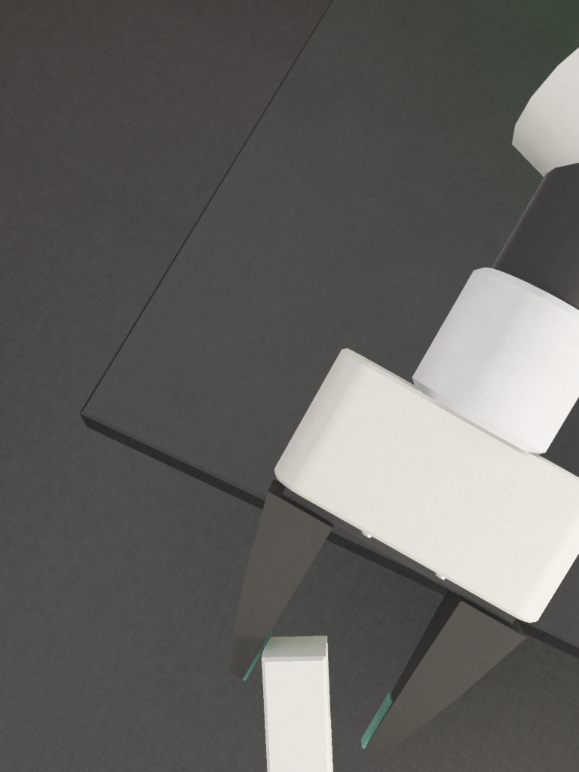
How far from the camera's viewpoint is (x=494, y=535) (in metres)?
0.349

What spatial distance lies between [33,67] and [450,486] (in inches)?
60.50

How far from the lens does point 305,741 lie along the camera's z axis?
0.368 meters

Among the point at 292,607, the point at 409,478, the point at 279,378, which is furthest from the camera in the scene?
the point at 292,607

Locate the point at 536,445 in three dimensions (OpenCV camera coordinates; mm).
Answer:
(96, 23, 344)

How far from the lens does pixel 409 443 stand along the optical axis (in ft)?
1.142

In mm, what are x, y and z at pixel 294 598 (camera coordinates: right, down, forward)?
(7, 308, 1279)

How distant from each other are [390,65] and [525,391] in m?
0.440

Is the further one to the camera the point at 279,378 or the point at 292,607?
the point at 292,607

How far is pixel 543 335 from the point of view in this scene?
33.1 cm

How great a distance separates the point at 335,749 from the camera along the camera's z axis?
120.3 centimetres

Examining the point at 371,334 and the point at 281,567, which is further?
the point at 371,334

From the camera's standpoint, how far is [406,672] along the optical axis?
377 mm

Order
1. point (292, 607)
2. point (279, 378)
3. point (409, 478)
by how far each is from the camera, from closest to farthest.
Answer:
1. point (409, 478)
2. point (279, 378)
3. point (292, 607)

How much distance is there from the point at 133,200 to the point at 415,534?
128.5 cm

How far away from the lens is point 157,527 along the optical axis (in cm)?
131.4

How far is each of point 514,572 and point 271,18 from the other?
156.7 centimetres

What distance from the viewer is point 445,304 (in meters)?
0.613

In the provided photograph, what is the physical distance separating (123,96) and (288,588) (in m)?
1.429

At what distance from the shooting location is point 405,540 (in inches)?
13.83

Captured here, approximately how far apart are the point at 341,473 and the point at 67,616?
3.330 ft

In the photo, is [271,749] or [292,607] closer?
[271,749]

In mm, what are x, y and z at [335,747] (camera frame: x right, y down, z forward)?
(62, 492, 1203)
